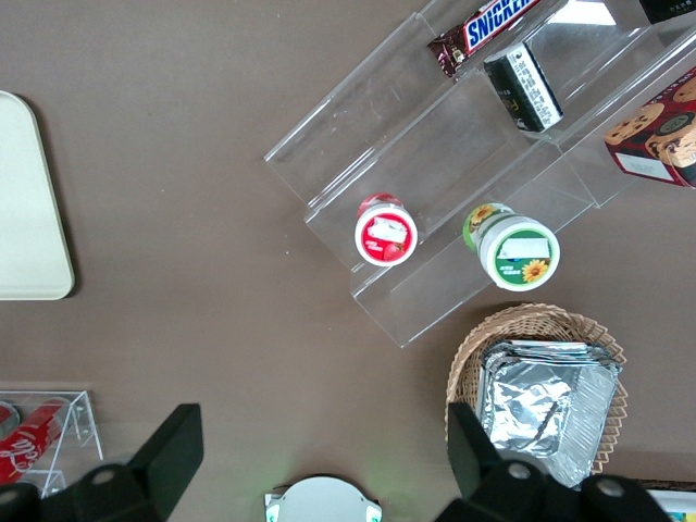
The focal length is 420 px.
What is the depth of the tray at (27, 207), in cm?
56.8
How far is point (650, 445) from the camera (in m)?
0.649
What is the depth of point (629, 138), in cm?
32.7
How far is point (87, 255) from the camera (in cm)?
55.8
